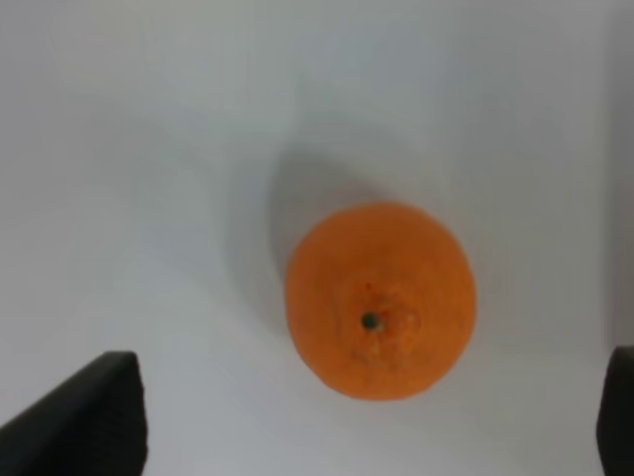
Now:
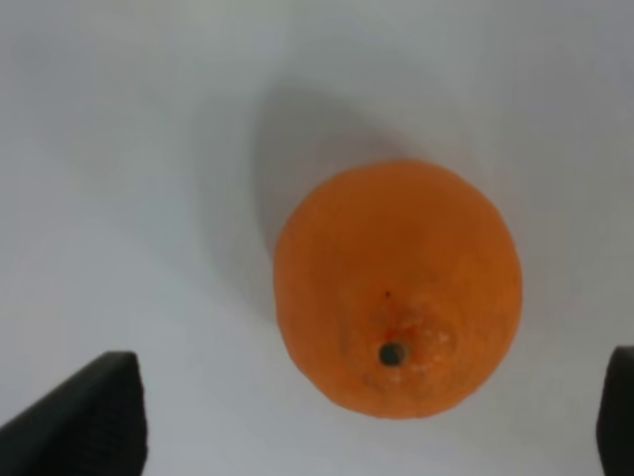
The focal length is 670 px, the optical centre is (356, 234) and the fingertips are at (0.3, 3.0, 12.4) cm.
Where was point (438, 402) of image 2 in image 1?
[410, 377]
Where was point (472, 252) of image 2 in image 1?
[433, 261]
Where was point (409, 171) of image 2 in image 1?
[386, 207]
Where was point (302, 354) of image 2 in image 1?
[306, 345]
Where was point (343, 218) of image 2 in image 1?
[337, 239]
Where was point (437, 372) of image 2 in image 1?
[407, 345]
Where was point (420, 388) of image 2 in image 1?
[395, 357]
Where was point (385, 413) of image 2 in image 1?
[369, 392]
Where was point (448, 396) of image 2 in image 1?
[418, 373]
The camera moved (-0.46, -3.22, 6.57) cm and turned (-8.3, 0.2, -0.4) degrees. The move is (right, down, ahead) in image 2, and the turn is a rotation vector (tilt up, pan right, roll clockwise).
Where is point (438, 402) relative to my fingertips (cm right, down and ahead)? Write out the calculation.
Same point in image 1: (410, 377)
Lens distortion: small
With the camera's turn undone = (410, 377) rotated by (8.3, -0.2, 0.4) degrees = (406, 278)
Shift in y = 278 − 402 = -124 px
Pixels from centre = 278 − 234 = 44 px
Depth = (focal length × move down − pixels from centre × move ahead) ÷ shift = (670 × (-3.22) − 44 × 6.57) ÷ (-124) = (-2157.4 − 289.08) ÷ (-124) = -2446.48 ÷ (-124) = 19.7 cm
Right of the camera = (x − centre x) × depth ÷ focal length = (438 − 356) × 19.7 ÷ 670 = 2.4 cm
Down from the camera = (y − centre y) × depth ÷ focal length = (402 − 234) × 19.7 ÷ 670 = 4.9 cm
Offset = (right, down, depth) − fingertips = (2.4, 4.9, 19.7) − (0.3, 3.0, 12.4) = (2.1, 1.9, 7.3) cm
Between the fingers? no
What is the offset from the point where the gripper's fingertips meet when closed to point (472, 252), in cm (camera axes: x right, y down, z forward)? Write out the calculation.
Same point in image 1: (433, 261)
Lens distortion: small
With the camera's turn undone = (433, 261) rotated by (8.3, -0.2, 0.4) degrees = (431, 164)
Shift in y = 164 − 252 = -88 px
Pixels from centre = 164 − 234 = -70 px
Depth = (focal length × move down − pixels from centre × move ahead) ÷ shift = (670 × (-3.22) − (-70) × 6.57) ÷ (-88) = (-2157.4 − (-459.9)) ÷ (-88) = -1697.5 ÷ (-88) = 19.3 cm
Right of the camera = (x − centre x) × depth ÷ focal length = (472 − 356) × 19.3 ÷ 670 = 3.3 cm
Down from the camera = (y − centre y) × depth ÷ focal length = (252 − 234) × 19.3 ÷ 670 = 0.5 cm
Offset = (right, down, depth) − fingertips = (3.3, 0.5, 19.3) − (0.3, 3.0, 12.4) = (3.0, -2.5, 6.9) cm
Between the fingers? no
